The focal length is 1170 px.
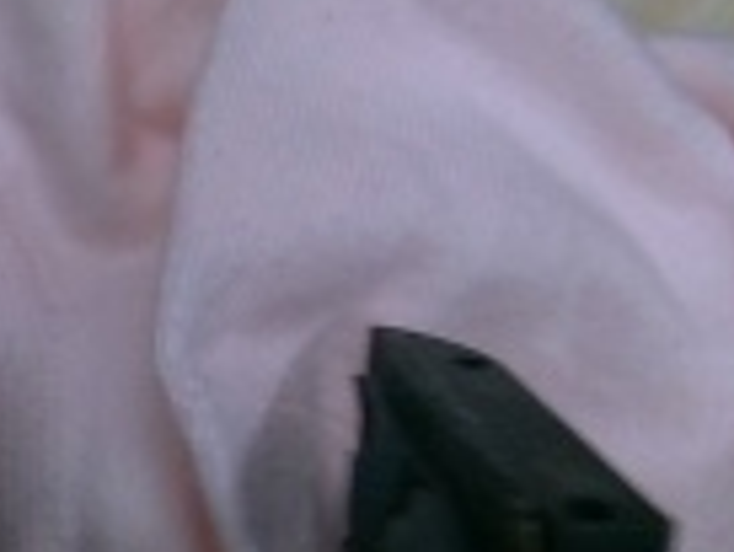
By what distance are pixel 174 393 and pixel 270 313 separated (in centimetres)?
1.1

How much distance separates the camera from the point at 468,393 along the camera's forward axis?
3.38 inches

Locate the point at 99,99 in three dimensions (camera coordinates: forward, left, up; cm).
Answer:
(11.8, 2.7, 1.8)

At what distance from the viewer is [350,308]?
0.094m

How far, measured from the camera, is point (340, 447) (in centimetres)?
9.1

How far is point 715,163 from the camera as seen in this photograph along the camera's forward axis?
112 millimetres

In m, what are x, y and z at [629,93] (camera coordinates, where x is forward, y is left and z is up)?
(0.109, -0.021, 0.015)

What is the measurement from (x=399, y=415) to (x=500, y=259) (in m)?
0.017

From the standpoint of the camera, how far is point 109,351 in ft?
0.291

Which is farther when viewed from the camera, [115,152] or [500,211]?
[115,152]

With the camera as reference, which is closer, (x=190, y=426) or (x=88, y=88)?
(x=190, y=426)

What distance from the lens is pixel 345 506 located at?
0.296 ft

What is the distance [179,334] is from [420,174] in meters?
0.024

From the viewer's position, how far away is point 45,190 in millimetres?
118

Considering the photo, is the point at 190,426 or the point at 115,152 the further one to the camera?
the point at 115,152

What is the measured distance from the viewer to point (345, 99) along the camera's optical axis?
0.097 m

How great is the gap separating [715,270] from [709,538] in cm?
2.3

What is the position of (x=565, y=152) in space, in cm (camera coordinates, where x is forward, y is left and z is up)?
(10.6, -1.6, 1.0)

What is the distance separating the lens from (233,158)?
0.091 meters
